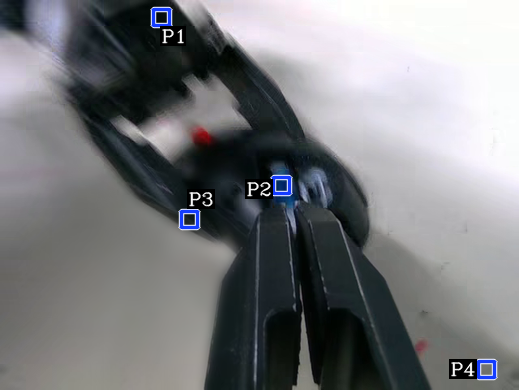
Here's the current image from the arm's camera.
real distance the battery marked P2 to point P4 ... 3.3 inches
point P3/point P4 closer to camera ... Point P4
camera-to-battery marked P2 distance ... 4.8 inches
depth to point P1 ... 5.1 inches
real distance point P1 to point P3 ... 3.3 inches
